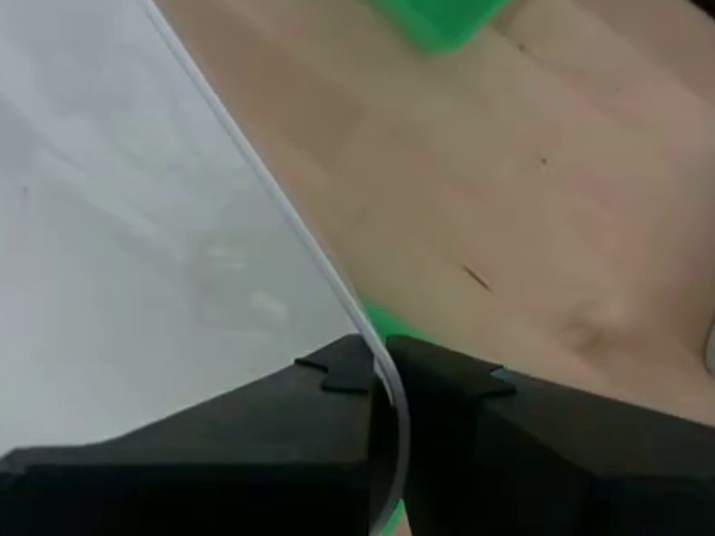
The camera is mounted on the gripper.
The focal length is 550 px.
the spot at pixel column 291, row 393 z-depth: 6.3 centimetres.
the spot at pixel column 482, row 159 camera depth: 34.2 centimetres.
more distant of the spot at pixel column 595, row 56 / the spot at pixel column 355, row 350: The spot at pixel column 595, row 56.
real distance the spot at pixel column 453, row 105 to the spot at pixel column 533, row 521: 32.0 centimetres.
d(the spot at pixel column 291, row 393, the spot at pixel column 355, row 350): 3.2 centimetres.
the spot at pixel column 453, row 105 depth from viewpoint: 34.0 centimetres.
